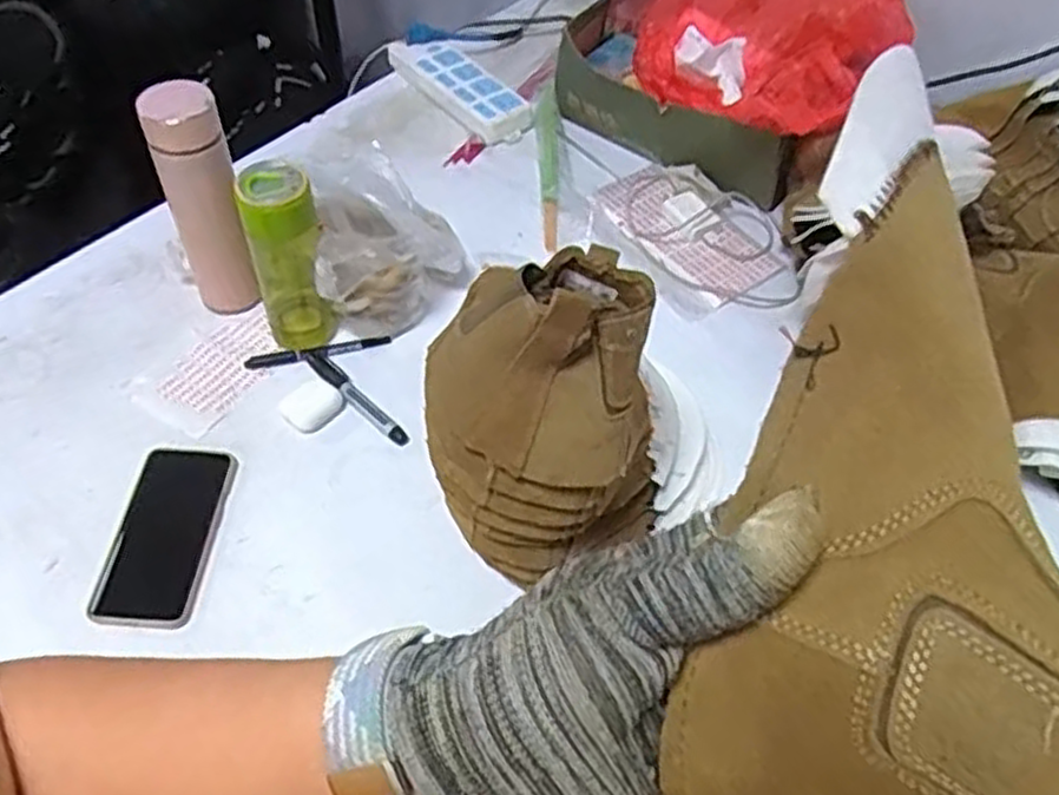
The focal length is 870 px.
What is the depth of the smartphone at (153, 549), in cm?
74.1
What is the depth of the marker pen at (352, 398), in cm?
83.9
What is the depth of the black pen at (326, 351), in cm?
87.5
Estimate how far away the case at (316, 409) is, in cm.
82.8
